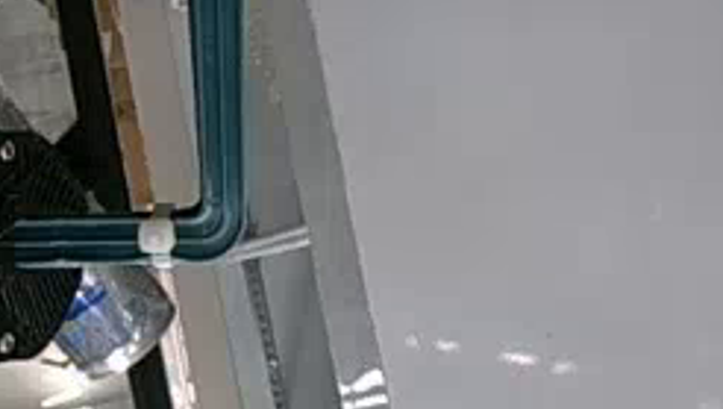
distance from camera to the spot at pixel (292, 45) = 26.1 cm
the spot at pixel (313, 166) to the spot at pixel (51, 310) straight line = 13.5 cm
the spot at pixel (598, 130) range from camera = 27.6 cm
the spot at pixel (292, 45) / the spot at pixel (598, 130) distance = 13.0 cm
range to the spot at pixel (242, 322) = 78.1 cm
